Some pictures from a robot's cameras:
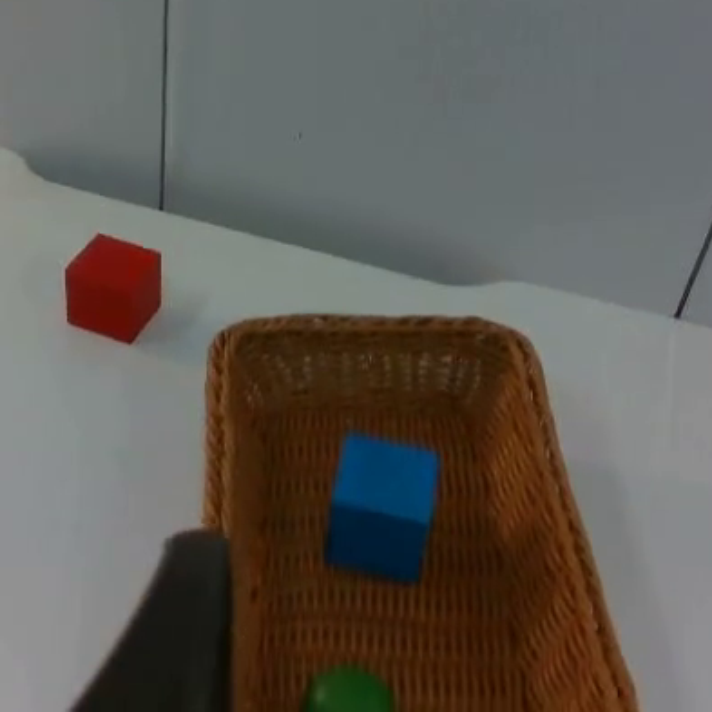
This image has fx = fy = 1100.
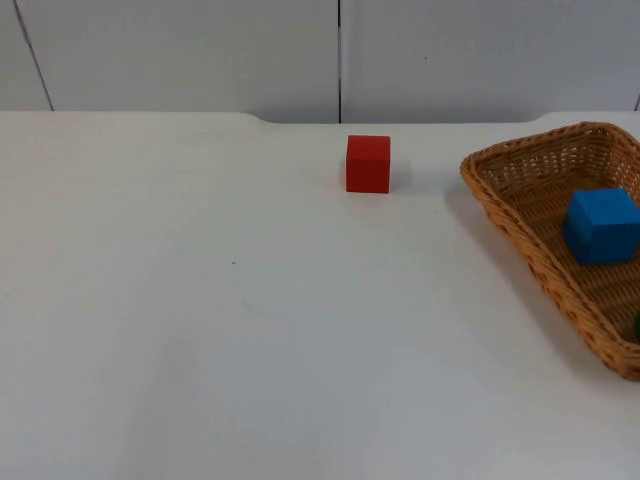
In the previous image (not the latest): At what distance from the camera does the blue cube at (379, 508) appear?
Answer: Maybe 55.2 cm.
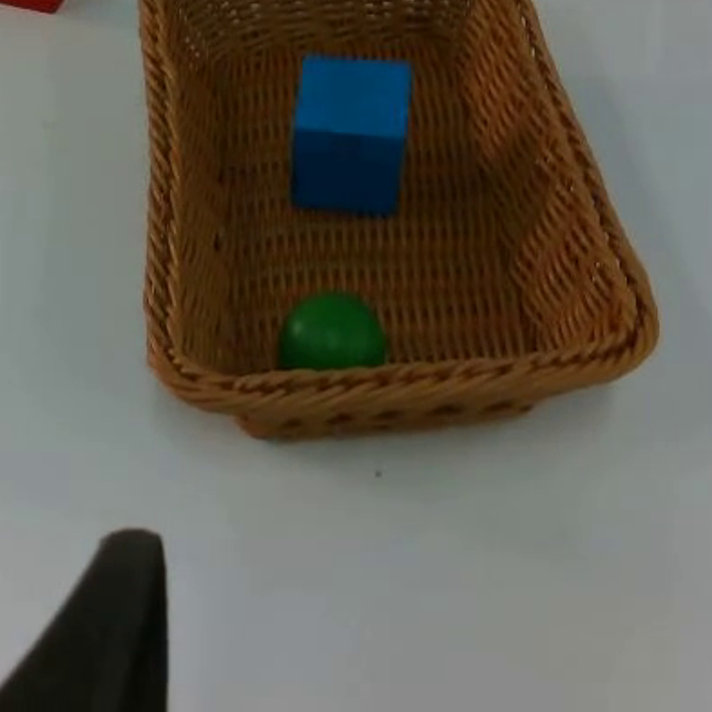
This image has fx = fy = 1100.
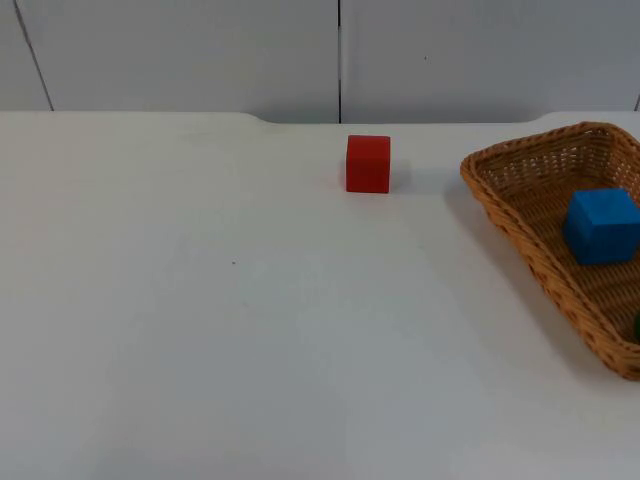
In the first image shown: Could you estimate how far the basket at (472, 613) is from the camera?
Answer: Somewhere near 57.1 cm.
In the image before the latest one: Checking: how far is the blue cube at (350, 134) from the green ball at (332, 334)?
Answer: Best guess: 10.2 cm.
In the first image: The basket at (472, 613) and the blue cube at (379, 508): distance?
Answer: Estimated: 7.8 cm.
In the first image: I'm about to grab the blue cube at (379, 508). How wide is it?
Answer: It measures about 5.0 cm.
